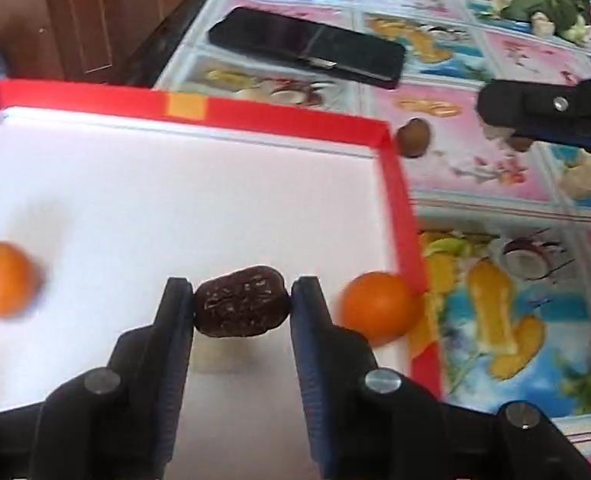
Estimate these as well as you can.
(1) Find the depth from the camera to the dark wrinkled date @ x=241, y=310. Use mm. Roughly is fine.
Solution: About 122 mm.
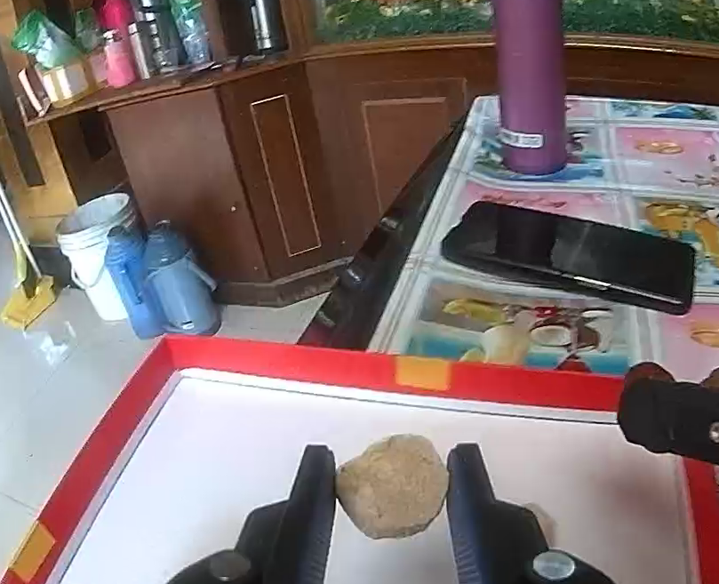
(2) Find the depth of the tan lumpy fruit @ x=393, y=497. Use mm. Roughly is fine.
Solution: About 113 mm.
